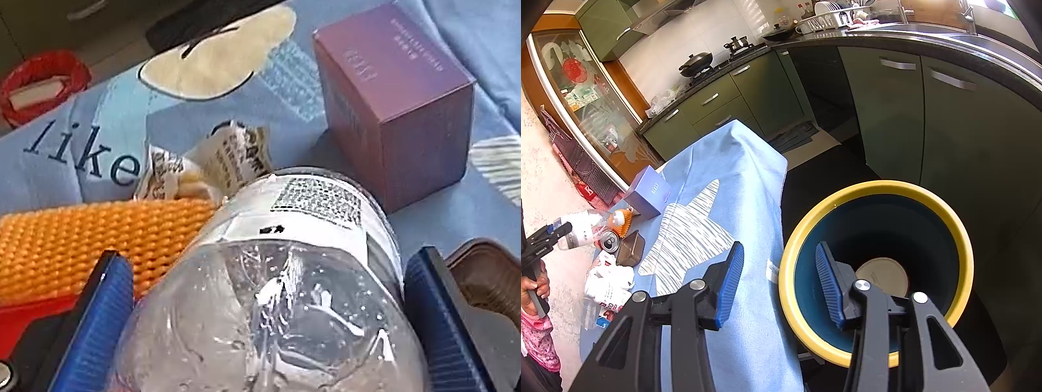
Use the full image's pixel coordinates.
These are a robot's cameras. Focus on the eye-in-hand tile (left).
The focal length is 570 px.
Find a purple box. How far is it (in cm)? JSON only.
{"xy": [395, 103], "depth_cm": 25.5}
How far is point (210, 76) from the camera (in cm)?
37.8
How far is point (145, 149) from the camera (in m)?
0.36
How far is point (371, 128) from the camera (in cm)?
26.1
